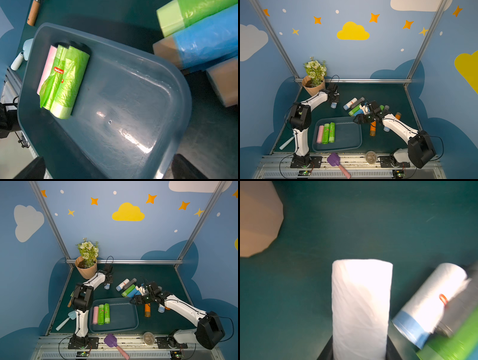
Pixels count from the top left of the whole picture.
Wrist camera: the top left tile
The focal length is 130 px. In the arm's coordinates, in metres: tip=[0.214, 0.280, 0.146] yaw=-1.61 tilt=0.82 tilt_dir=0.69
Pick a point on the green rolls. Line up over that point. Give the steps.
Green rolls: pixel (66, 82)
Spot straight below the gripper: (156, 136)
Offset right in the image: about -0.171 m
Offset up in the image: about 0.092 m
Image right, in the arm's axes = (cos(yaw), sin(yaw)) = (cos(-1.61), sin(-1.61)) = (-0.039, -0.999)
Image up, in the arm's axes = (-sin(yaw), cos(yaw)) = (0.999, -0.039)
Move = offset right * image right + offset up * image up = -0.171 * (-0.039, -0.999) + 0.092 * (0.999, -0.039) = (0.099, 0.167) m
Goal = tip + move = (0.214, 0.280) + (0.099, 0.167) = (0.313, 0.447) m
Distance to move = sqrt(0.099^2 + 0.167^2) = 0.194 m
Already lined up (within 0.02 m)? 0.194 >= 0.02, so no
